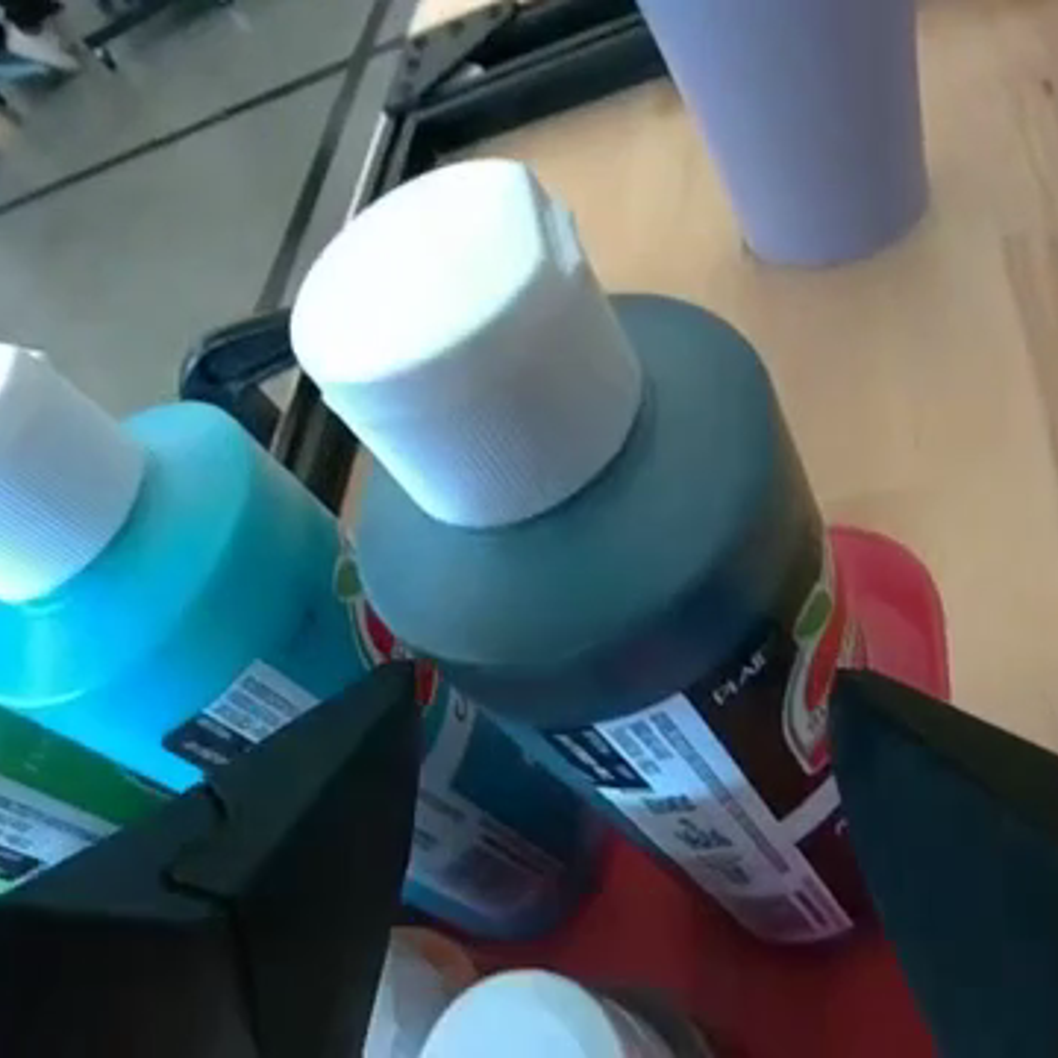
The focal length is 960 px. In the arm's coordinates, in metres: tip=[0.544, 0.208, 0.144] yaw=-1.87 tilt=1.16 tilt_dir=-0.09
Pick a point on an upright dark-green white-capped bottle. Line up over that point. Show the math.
Upright dark-green white-capped bottle: pixel (603, 574)
Going straight down, the gripper lands at: (628, 703)
Error right in the image ≈ 0.008 m, after correcting for the viewing angle (in raw pixels, the point is left of the landing spot)
Error up in the image ≈ -0.003 m
Image right, in the arm's axes = (cos(yaw), sin(yaw)) = (cos(-1.87), sin(-1.87)) = (-0.295, -0.956)
Image up, in the arm's axes = (-sin(yaw), cos(yaw)) = (0.956, -0.295)
Move = error right × image right + error up × image up = 0.008 × (-0.295, -0.956) + (-0.003) × (0.956, -0.295) = (-0.005, -0.007) m
Target = tip + move = (0.544, 0.208) + (-0.005, -0.007) = (0.539, 0.201) m
Length of the move = √((-0.005)² + (-0.007)²) = 0.009 m
Lined up to begin with (within 0.02 m)? 0.009 < 0.02, so yes
